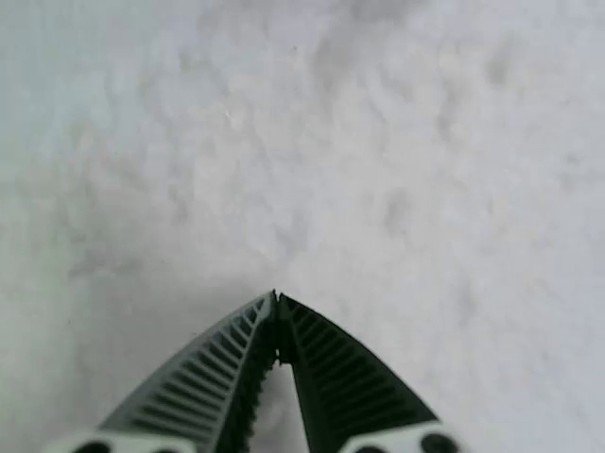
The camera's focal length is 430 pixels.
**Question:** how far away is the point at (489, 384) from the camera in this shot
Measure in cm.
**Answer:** 12.5 cm

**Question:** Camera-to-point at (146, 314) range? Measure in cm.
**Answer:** 15.2 cm

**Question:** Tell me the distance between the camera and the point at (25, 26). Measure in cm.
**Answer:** 18.5 cm

